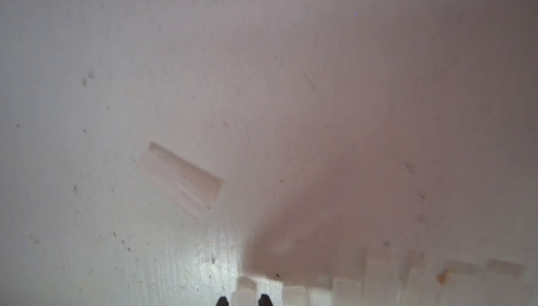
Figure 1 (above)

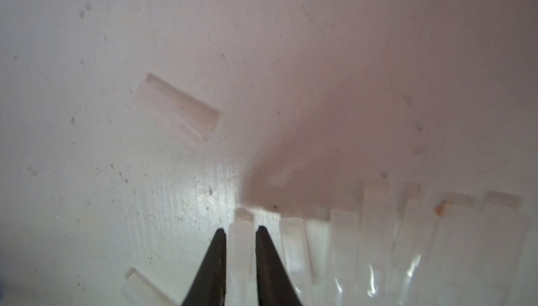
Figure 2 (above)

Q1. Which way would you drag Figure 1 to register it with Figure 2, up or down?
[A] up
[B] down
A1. [A] up

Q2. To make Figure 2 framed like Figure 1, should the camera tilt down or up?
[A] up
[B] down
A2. [A] up

